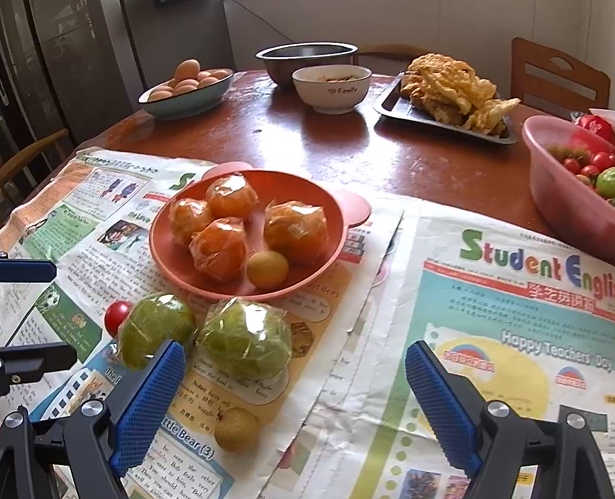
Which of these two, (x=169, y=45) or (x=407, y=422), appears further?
(x=169, y=45)

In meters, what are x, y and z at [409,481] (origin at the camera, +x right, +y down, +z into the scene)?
(0.053, 0.117, 0.119)

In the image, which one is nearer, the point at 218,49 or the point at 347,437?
the point at 347,437

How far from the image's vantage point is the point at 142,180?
0.336 meters

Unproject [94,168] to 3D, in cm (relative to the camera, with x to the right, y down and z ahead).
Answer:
(-32.5, -12.8, 38.3)

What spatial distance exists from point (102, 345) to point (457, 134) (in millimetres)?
456

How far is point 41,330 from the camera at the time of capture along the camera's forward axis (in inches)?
7.44

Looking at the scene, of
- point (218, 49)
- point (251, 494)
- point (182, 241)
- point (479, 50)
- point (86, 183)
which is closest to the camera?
point (251, 494)

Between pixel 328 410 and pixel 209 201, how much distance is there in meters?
0.172

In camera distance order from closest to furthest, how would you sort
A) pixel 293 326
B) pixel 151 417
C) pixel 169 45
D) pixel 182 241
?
pixel 151 417, pixel 293 326, pixel 182 241, pixel 169 45

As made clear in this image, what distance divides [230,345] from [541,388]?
7.48 inches

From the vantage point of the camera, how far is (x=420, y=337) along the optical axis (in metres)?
0.176

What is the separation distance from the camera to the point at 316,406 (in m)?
0.154

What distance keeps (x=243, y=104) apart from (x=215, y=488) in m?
0.535

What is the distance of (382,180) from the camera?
0.973 ft

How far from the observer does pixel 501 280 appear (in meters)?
0.197

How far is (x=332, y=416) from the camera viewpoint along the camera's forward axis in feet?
0.488

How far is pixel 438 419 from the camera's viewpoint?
81mm

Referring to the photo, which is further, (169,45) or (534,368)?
(169,45)

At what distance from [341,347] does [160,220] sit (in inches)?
6.86

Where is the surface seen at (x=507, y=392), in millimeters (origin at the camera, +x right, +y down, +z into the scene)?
(121, 83, 143)

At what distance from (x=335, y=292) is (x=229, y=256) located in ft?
0.242

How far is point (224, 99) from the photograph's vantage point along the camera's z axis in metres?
0.528
